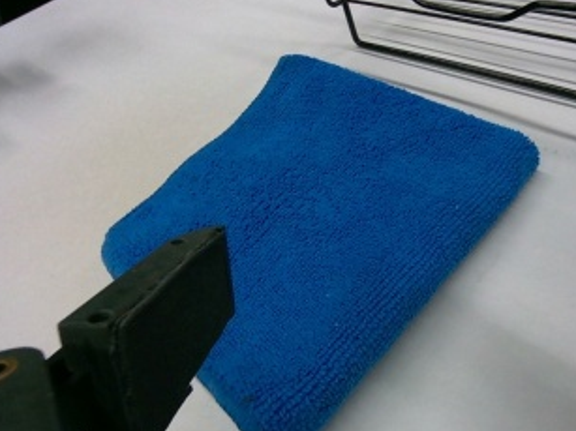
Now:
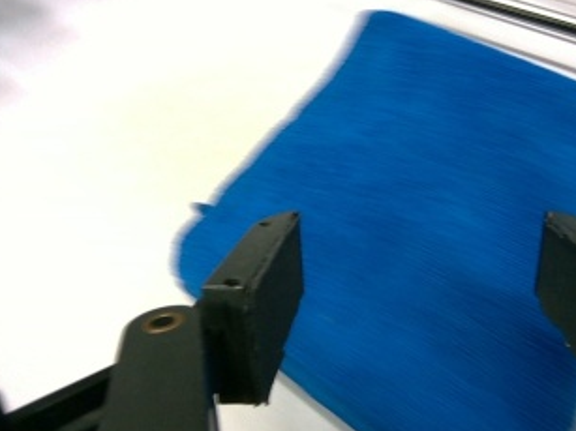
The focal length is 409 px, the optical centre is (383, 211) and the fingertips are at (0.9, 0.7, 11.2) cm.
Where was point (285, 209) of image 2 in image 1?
[191, 208]
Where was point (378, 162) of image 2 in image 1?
[269, 171]
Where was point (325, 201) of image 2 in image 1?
[220, 200]
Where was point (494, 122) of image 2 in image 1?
[368, 139]
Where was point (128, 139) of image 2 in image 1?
[90, 165]
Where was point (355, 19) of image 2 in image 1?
[277, 62]
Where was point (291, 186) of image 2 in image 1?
[199, 190]
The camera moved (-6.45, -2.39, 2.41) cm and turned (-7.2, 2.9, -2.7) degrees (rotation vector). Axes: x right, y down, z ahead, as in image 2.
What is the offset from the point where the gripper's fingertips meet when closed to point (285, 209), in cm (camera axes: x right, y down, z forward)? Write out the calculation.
In image 1: (191, 208)
Lens distortion: small
Without the rotation = (191, 208) rotated by (7.2, -2.9, 2.7) degrees = (165, 146)
Disparity in x = 165 - 285 = -120 px
Pixels from centre = 165 - 383 = -218 px
Depth = (focal length * move right - pixels from centre * move ahead) / disparity = (409 * (-6.45) - (-218) * 2.41) / (-120) = (-2638.05 - (-525.38)) / (-120) = -2112.67 / (-120) = 17.6 cm
Right of the camera = (x - centre x) * depth / focal length = (285 - 383) * 17.6 / 409 = -4.2 cm
Down from the camera = (y - centre y) * depth / focal length = (209 - 211) * 17.6 / 409 = -0.1 cm
Offset = (right, down, depth) - fingertips = (-4.2, -0.1, 17.6) - (0.9, 0.7, 11.2) = (-5.1, -0.8, 6.4) cm
Would the fingertips close on that exact spot? no
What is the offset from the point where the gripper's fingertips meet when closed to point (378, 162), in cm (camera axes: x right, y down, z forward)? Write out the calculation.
In image 1: (269, 171)
Lens distortion: small
Without the rotation = (269, 171) rotated by (7.2, -2.9, 2.7) degrees = (247, 111)
Disparity in x = 247 - 378 = -131 px
Pixels from centre = 247 - 383 = -136 px
Depth = (focal length * move right - pixels from centre * move ahead) / disparity = (409 * (-6.45) - (-136) * 2.41) / (-131) = (-2638.05 - (-327.76)) / (-131) = -2310.29 / (-131) = 17.6 cm
Right of the camera = (x - centre x) * depth / focal length = (378 - 383) * 17.6 / 409 = -0.2 cm
Down from the camera = (y - centre y) * depth / focal length = (162 - 211) * 17.6 / 409 = -2.1 cm
Offset = (right, down, depth) - fingertips = (-0.2, -2.1, 17.6) - (0.9, 0.7, 11.2) = (-1.1, -2.8, 6.4) cm
Would the fingertips close on that exact spot? no
